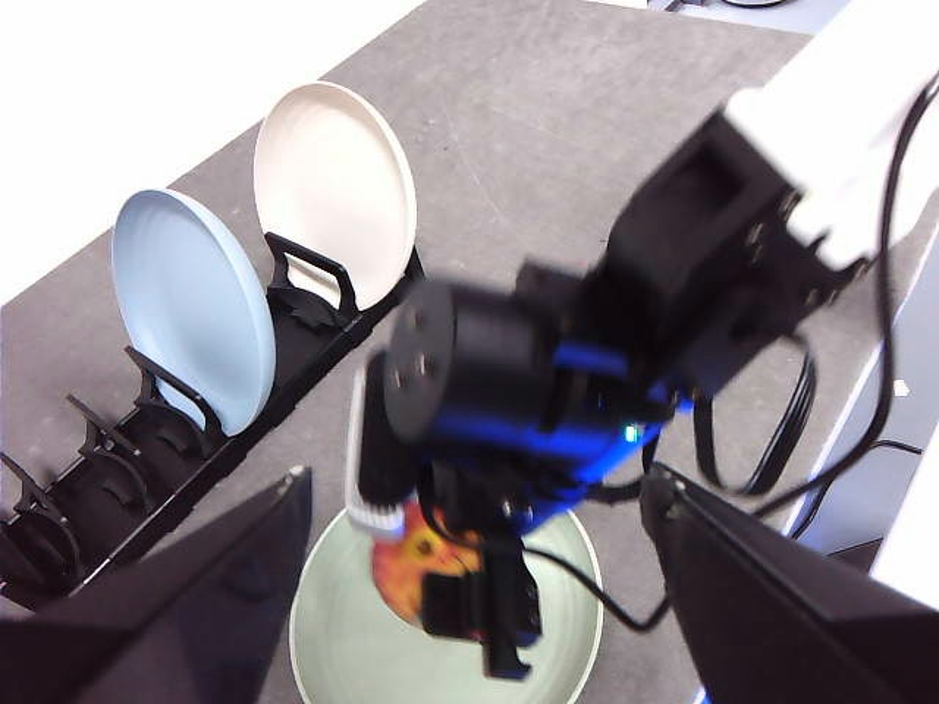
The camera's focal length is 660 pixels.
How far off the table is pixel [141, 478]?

It's 0.032 m up.

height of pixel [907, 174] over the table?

Its height is 0.286 m.

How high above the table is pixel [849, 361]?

Its height is 0.000 m.

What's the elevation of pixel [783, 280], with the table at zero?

Its height is 0.276 m.

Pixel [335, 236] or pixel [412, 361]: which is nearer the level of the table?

Pixel [335, 236] is lower.

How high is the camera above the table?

It's 0.445 m up.

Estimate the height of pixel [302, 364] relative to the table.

It's 0.024 m up.

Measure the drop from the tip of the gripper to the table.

The tips are 0.326 m up.

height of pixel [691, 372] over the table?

Its height is 0.249 m.

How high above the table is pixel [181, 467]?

It's 0.019 m up.

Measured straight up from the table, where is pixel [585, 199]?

It's 0.000 m up.

